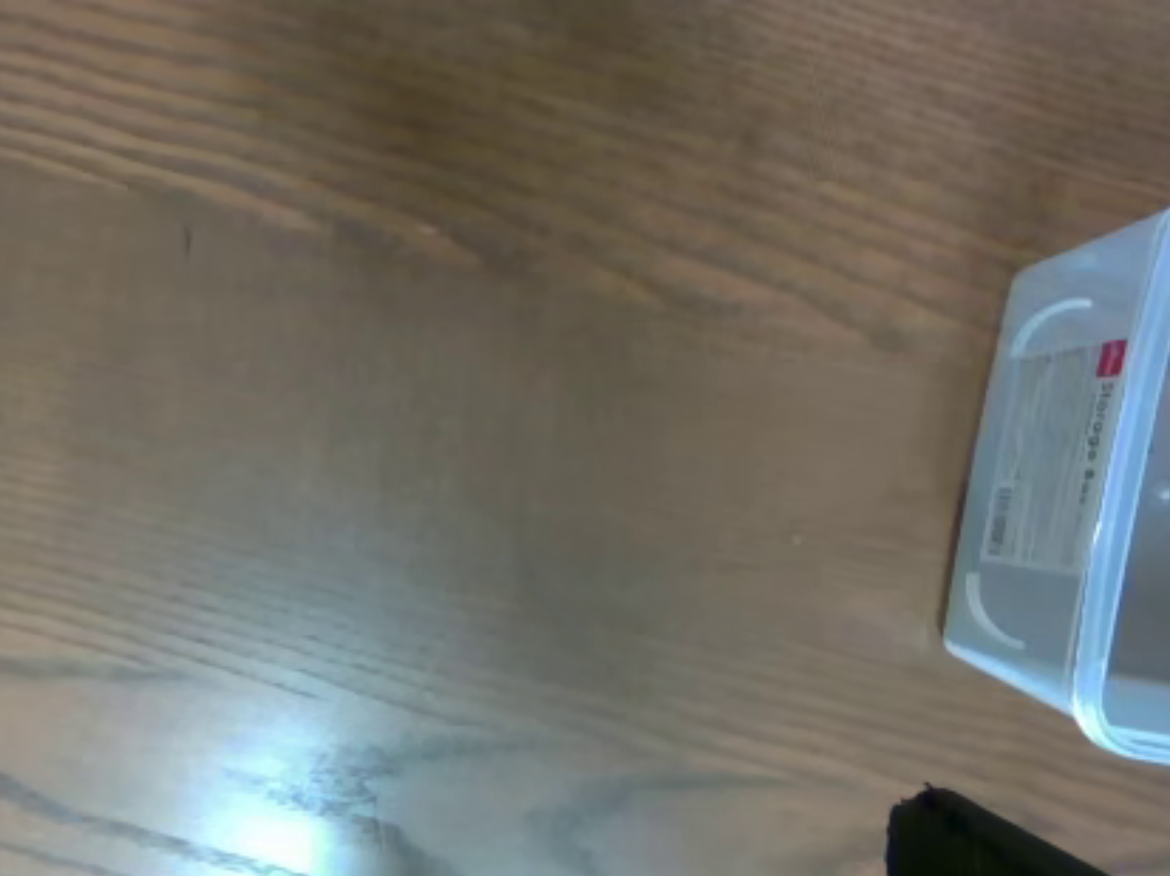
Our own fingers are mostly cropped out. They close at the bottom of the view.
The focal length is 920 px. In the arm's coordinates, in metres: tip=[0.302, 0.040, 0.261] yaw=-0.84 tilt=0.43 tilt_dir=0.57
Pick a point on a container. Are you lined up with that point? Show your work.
Container: pixel (1154, 557)
Where the gripper would land: (399, 576)
Gap right in the picture ≈ 0.319 m
Gap up in the picture ≈ 0.010 m
Picture right, in the arm's axes = (cos(yaw), sin(yaw)) = (cos(-0.84), sin(-0.84)) = (0.667, -0.745)
Picture up, in the arm's axes = (-sin(yaw), cos(yaw)) = (0.745, 0.667)
Move = gap right × picture right + gap up × picture up = 0.319 × (0.667, -0.745) + 0.010 × (0.745, 0.667) = (0.220, -0.231) m
Goal = tip + move = (0.302, 0.040) + (0.220, -0.231) = (0.522, -0.191) m
Distance to move = √(0.220² + (-0.231)²) = 0.319 m
Lined up (within 0.02 m)? 0.319 ≥ 0.02, so no
